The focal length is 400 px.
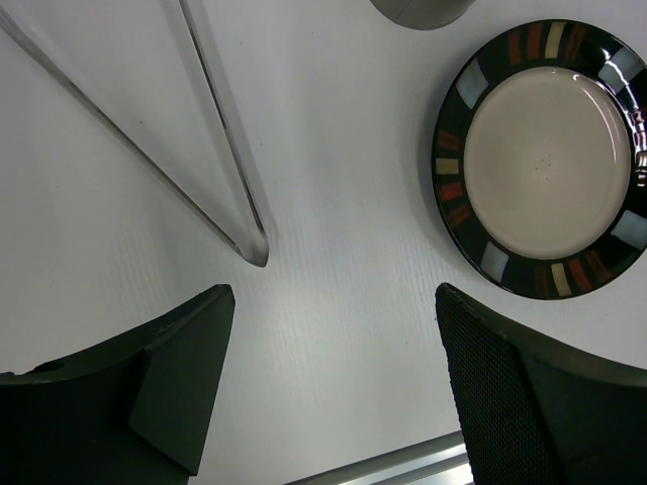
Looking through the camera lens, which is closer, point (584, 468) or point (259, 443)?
point (584, 468)

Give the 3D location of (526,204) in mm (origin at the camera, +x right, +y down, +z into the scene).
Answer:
(166, -32, 329)

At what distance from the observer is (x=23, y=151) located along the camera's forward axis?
26.9cm

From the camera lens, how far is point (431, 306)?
13.02 inches

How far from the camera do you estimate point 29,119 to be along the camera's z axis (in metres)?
0.268

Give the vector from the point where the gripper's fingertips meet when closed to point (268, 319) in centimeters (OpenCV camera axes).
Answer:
(-4.8, 4.0, 15.8)

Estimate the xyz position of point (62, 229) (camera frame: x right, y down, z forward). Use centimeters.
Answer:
(-18.9, -0.9, 27.6)

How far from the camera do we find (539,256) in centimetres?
33.2

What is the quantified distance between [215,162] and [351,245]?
12.1 cm

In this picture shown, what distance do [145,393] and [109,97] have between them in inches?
10.32

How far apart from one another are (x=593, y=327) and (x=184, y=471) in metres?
0.384

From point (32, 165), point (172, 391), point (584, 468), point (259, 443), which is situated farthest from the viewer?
point (259, 443)

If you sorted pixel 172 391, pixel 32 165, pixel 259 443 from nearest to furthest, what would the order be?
pixel 172 391
pixel 32 165
pixel 259 443

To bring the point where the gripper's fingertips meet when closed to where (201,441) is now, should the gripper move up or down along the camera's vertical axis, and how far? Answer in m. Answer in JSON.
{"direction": "down", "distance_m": 0.040}

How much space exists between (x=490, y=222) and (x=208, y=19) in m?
0.266

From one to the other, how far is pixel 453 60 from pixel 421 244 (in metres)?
0.152

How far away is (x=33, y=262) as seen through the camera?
0.275 m

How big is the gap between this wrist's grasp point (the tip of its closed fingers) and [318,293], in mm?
165

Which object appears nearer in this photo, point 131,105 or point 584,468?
point 584,468

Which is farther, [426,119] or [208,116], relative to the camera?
[426,119]

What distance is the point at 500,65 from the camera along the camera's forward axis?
0.307 meters

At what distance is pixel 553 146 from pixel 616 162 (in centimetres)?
6.2

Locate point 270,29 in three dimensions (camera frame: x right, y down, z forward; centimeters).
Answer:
(-4.3, -15.9, 29.2)

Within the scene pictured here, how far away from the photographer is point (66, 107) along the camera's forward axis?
0.271 metres

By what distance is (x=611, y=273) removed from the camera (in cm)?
33.2

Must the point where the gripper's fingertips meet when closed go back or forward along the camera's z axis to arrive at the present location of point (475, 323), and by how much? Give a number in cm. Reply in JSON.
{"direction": "back", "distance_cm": 4.2}

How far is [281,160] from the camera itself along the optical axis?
11.82 inches
